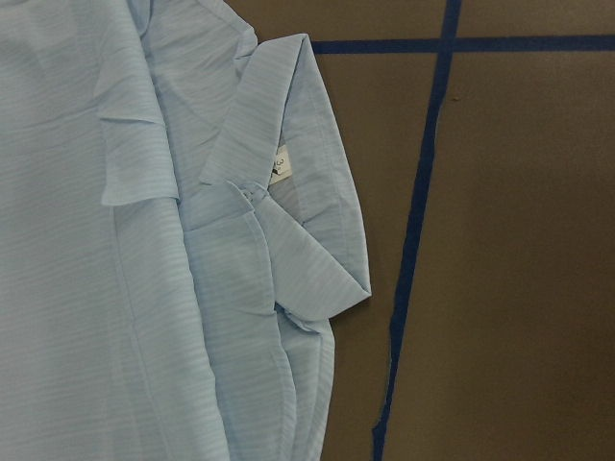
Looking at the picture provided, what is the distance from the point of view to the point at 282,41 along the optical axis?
33.6 centimetres

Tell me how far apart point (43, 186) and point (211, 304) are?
218 mm

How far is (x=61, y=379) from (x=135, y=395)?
80 mm

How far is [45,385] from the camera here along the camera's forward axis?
0.37m

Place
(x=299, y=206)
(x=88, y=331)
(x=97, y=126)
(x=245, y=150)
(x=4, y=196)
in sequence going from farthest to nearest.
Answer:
(x=4, y=196) > (x=97, y=126) > (x=88, y=331) > (x=245, y=150) > (x=299, y=206)

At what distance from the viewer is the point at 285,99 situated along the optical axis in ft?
1.08

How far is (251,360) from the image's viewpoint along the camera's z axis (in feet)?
1.00

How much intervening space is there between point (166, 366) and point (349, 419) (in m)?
0.13

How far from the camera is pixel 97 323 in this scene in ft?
1.20

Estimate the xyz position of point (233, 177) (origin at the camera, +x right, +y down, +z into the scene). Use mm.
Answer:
(-57, -40, 338)

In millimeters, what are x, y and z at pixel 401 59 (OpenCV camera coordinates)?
(64, -118, 309)

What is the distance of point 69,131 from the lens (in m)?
0.41

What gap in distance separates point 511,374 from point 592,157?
0.14 meters

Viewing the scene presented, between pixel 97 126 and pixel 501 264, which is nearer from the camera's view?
pixel 501 264

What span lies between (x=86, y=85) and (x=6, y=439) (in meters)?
0.32

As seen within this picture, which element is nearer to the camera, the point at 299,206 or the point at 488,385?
the point at 488,385

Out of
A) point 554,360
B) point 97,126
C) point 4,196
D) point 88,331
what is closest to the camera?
point 554,360

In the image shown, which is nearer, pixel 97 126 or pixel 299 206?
pixel 299 206

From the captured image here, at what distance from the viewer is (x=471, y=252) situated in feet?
0.90

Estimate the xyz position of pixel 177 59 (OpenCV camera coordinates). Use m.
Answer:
(-0.111, -0.144, 0.376)

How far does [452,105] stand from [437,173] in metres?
0.05

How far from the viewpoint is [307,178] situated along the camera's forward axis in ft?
1.03

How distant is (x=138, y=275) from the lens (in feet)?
1.13
